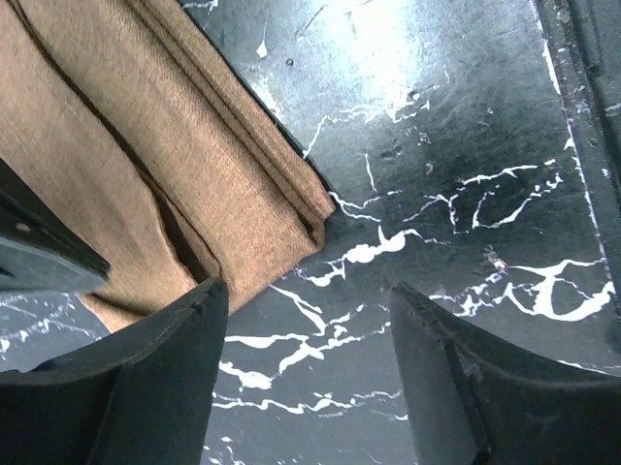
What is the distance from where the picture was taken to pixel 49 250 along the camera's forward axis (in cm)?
17.0

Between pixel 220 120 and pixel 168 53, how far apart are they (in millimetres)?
37

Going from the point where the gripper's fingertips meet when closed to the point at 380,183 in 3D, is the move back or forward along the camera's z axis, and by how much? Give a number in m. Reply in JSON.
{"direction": "forward", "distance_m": 0.027}

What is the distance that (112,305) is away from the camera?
249 millimetres

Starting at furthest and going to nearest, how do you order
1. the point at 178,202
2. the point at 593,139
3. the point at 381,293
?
the point at 178,202 > the point at 381,293 > the point at 593,139

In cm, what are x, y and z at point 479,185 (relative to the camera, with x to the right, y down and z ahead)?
(6.5, -1.8, 16.1)

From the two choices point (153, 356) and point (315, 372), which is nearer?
point (153, 356)

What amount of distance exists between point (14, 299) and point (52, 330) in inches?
1.58

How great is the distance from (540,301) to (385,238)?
0.067 meters

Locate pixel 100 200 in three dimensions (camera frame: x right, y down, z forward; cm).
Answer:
(-11.3, -1.7, 22.6)

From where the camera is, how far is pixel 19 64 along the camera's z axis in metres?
0.214

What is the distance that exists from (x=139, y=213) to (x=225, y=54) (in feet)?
0.299

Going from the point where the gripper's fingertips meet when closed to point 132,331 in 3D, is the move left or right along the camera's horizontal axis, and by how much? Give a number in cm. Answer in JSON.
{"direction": "left", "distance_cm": 3.9}

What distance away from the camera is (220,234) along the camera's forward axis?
0.669 ft

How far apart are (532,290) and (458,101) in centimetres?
8.1

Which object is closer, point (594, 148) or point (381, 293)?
point (594, 148)

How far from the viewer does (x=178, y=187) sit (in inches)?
8.25

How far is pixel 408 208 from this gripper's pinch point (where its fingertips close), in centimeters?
5.8

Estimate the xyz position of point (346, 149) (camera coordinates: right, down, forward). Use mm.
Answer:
(15, -35, 176)

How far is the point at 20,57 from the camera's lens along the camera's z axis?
8.33 inches

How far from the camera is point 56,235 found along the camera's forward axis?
18.1cm

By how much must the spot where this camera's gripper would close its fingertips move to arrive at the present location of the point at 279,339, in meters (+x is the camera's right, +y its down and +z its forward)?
(-0.015, 0.039, 0.079)

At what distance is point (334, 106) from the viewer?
0.172m

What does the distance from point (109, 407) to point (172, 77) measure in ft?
0.499

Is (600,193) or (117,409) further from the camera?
(600,193)

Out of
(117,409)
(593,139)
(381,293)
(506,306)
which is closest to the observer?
(117,409)

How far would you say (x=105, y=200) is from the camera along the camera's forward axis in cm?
22.5
